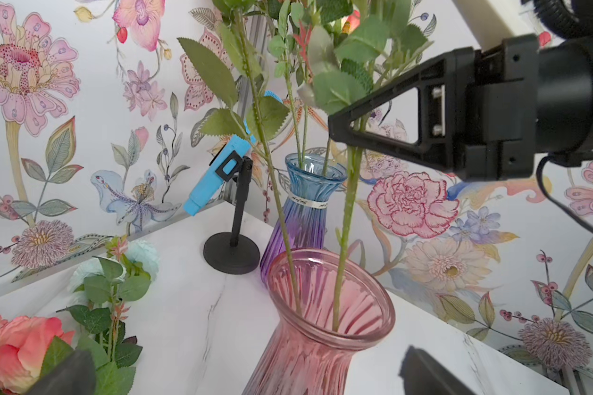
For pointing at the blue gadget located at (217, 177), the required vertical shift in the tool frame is down.
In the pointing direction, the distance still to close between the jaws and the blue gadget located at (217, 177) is 40 cm.
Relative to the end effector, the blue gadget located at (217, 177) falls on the left.
